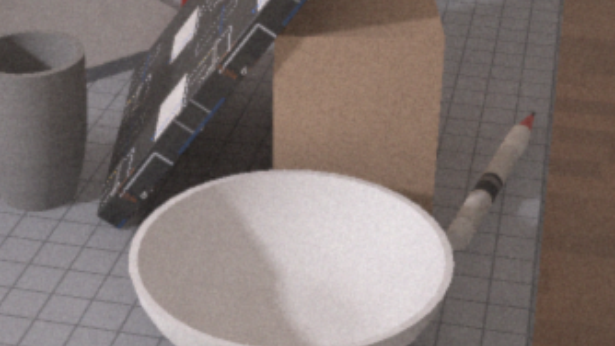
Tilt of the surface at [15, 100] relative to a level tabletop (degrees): 89
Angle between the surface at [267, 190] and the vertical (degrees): 18
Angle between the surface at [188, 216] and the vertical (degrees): 21
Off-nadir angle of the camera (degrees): 59
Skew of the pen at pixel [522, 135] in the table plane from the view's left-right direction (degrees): 66
